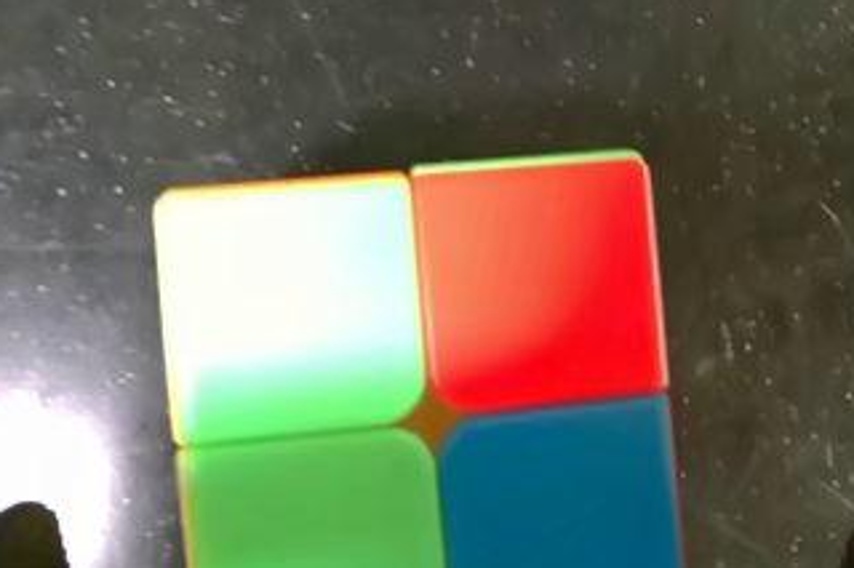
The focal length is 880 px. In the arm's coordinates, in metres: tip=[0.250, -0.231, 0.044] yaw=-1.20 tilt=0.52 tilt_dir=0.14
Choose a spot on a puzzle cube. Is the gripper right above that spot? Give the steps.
Puzzle cube: at (417, 422)
Spot straight below the gripper: (454, 529)
Error right in the picture ≈ -0.006 m
Error up in the picture ≈ 0.015 m
Picture right, in the arm's axes = (cos(yaw), sin(yaw)) = (cos(-1.20), sin(-1.20)) = (0.362, -0.932)
Picture up, in the arm's axes = (-sin(yaw), cos(yaw)) = (0.932, 0.362)
Move = error right * picture right + error up * picture up = -0.006 * (0.362, -0.932) + 0.015 * (0.932, 0.362) = (0.012, 0.011) m
Goal = tip + move = (0.250, -0.231) + (0.012, 0.011) = (0.262, -0.220) m
Length of the move = sqrt(0.012^2 + 0.011^2) = 0.016 m
Lined up (within 0.02 m)? 0.016 < 0.02, so yes
